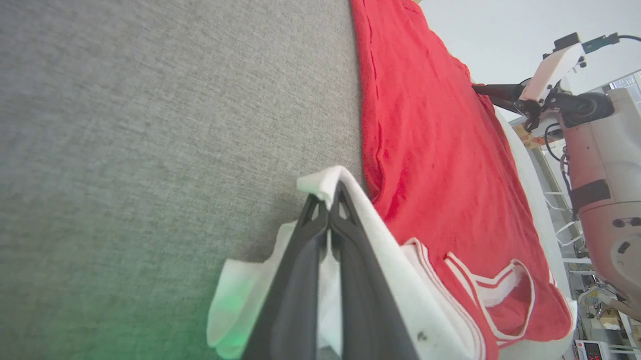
Out of the spot at (409, 184) and the spot at (164, 21), the one further from the camera is the spot at (409, 184).
The distance from the camera to the spot at (162, 342) comes out to 2.9 inches.
The spot at (296, 130) lies at roughly 4.7 inches from the camera.
Relative to the camera, the spot at (230, 109) sits at a depth of 4.0 inches.
The spot at (119, 224) lies at roughly 2.9 inches from the camera.
The camera is separated from the spot at (483, 116) by 12.7 inches.
